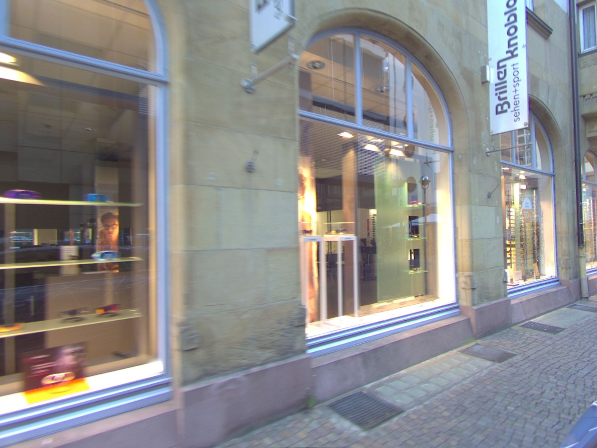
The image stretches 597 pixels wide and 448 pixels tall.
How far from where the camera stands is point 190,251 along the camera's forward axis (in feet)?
8.49

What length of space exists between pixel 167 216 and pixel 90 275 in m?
1.38

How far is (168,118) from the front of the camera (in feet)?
8.97

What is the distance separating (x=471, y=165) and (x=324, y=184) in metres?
8.57

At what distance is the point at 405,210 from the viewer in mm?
5188

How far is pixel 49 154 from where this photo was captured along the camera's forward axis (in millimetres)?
8908

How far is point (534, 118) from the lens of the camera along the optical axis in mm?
6851

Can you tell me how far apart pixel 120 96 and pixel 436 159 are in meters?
4.23

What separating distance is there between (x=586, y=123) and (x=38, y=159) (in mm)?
13110

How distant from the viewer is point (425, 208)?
530 cm

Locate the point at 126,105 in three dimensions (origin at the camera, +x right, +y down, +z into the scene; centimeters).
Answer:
(-132, -88, 286)

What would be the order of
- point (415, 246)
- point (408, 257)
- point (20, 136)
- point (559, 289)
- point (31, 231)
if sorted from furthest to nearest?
point (31, 231), point (20, 136), point (559, 289), point (415, 246), point (408, 257)

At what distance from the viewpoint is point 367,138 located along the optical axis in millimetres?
4349

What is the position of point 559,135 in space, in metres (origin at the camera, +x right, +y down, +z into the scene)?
(5.23, -1.70, 7.27)

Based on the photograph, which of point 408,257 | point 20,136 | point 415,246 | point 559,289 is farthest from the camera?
point 20,136

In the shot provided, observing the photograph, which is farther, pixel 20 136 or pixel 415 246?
pixel 20 136

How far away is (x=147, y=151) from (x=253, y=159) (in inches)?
31.4

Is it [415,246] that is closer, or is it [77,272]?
[77,272]

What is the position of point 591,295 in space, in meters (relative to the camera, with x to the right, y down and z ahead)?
(5.95, 1.39, 7.39)

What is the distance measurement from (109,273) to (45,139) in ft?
18.6

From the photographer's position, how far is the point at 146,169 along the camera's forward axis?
9.37ft

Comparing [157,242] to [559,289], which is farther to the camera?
[559,289]

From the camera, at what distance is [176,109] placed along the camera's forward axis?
263 cm
